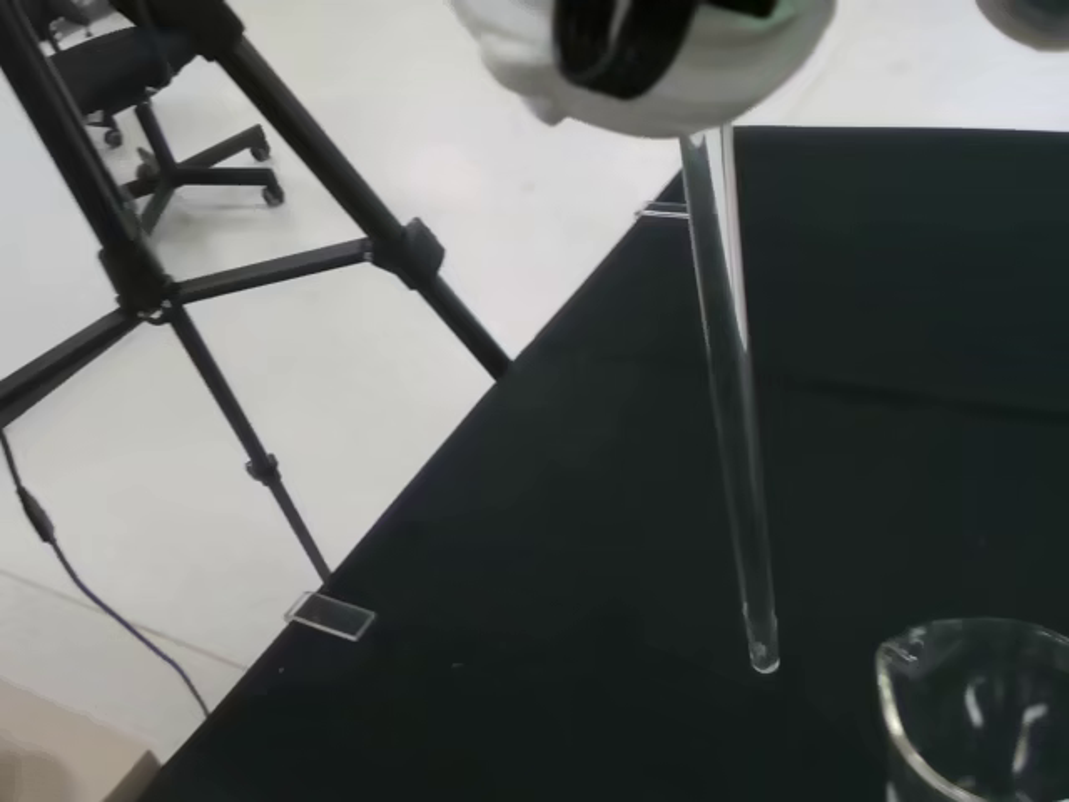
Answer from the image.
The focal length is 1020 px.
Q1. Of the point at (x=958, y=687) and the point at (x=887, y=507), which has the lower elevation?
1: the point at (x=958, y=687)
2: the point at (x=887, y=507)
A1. 2: the point at (x=887, y=507)

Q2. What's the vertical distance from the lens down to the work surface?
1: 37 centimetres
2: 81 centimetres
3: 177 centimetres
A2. 1: 37 centimetres

